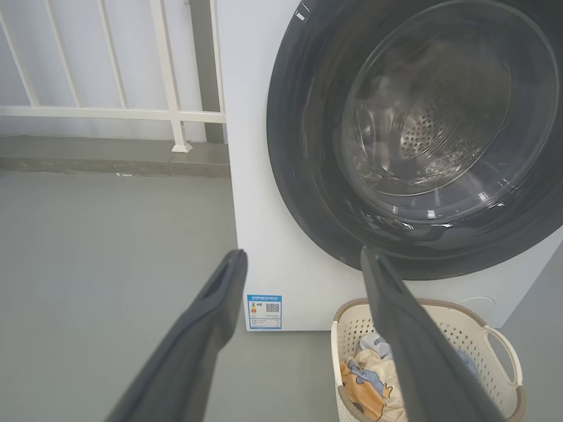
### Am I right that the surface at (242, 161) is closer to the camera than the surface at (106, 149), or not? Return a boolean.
true

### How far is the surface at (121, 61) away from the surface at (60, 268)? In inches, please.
roughly 26.4 inches

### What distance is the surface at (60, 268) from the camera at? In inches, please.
roughly 30.3 inches

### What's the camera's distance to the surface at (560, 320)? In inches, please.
roughly 24.8 inches

